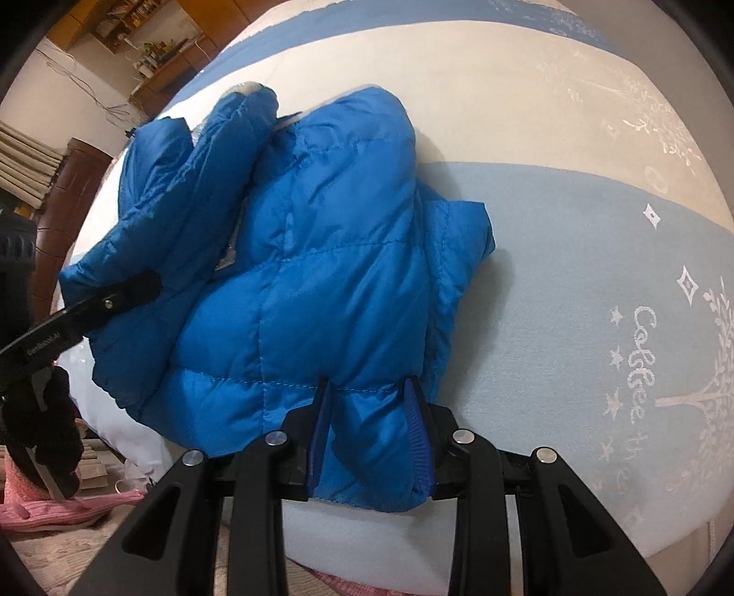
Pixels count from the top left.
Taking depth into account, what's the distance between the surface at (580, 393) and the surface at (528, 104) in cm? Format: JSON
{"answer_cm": 24.1}

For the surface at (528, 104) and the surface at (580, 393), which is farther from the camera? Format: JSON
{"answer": "surface at (528, 104)"}

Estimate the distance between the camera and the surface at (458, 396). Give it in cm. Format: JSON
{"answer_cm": 14.5}

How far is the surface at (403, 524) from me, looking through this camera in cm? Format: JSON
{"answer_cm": 13.4}

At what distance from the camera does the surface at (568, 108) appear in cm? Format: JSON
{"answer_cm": 15.9}

